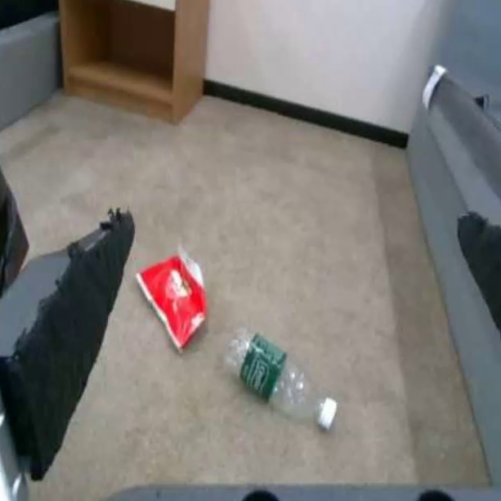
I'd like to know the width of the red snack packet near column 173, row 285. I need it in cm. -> 8.9 cm
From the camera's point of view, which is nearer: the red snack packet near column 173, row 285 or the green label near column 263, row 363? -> the green label
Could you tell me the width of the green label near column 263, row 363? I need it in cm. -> 5.5 cm
